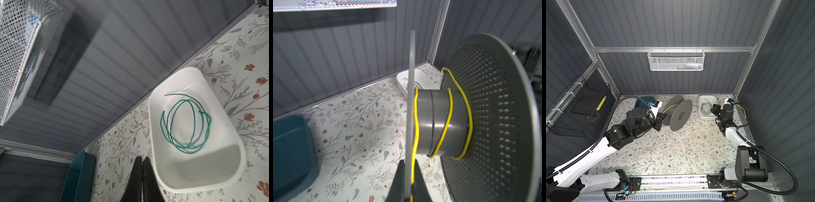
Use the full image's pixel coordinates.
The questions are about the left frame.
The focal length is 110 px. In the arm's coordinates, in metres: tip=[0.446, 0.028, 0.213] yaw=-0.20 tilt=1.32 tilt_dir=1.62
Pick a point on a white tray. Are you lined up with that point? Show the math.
White tray: pixel (206, 171)
Where the gripper would land if lowered straight down: (204, 182)
Gap right in the picture ≈ -0.011 m
Gap up in the picture ≈ 0.025 m
Picture right, in the arm's axes = (cos(yaw), sin(yaw)) = (cos(-0.20), sin(-0.20)) = (0.980, -0.199)
Picture up, in the arm's axes = (-sin(yaw), cos(yaw)) = (0.199, 0.980)
Move = gap right × picture right + gap up × picture up = -0.011 × (0.980, -0.199) + 0.025 × (0.199, 0.980) = (-0.006, 0.027) m
Goal = tip + move = (0.446, 0.028) + (-0.006, 0.027) = (0.440, 0.055) m
Length of the move = √((-0.006)² + 0.027²) = 0.028 m
Lined up (within 0.02 m)? 0.028 ≥ 0.02, so no
